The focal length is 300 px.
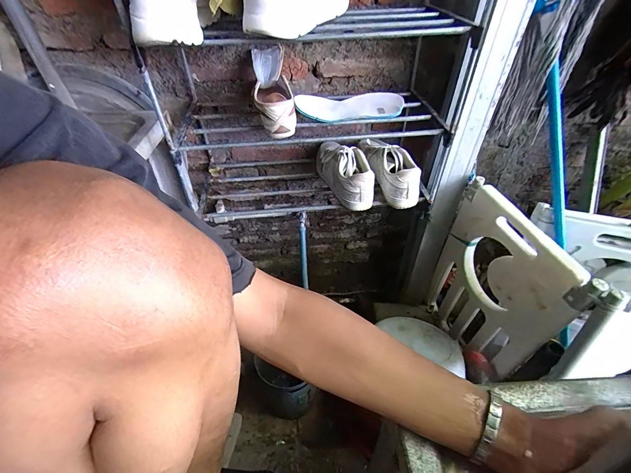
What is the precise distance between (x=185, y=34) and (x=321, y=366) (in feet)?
1.559

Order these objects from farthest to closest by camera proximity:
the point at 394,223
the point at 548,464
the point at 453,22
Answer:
1. the point at 394,223
2. the point at 453,22
3. the point at 548,464

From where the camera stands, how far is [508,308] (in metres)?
0.771

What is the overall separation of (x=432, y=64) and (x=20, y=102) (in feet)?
2.703

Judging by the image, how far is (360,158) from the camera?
723mm

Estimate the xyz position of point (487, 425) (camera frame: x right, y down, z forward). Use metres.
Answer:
(0.149, 0.164, 0.264)

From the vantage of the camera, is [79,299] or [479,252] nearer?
[79,299]

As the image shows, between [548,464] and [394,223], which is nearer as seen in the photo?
[548,464]

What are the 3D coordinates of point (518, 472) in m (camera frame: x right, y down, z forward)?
(0.168, 0.196, 0.252)

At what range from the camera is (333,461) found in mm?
847

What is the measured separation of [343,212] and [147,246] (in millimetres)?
943

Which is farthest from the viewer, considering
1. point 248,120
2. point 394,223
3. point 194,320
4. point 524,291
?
point 394,223

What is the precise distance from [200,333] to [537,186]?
118.9 cm

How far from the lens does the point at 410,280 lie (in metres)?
1.152

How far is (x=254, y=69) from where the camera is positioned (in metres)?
0.728

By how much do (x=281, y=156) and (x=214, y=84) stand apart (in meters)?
0.248

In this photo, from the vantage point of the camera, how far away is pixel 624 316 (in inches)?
23.98

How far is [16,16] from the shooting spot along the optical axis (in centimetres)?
55.7

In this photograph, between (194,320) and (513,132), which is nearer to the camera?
(194,320)

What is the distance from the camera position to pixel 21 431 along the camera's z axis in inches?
5.02

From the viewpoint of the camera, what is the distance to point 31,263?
102mm

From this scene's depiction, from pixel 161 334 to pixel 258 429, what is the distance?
101.9 centimetres

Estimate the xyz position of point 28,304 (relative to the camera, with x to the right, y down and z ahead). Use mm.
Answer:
(-96, 23, 101)
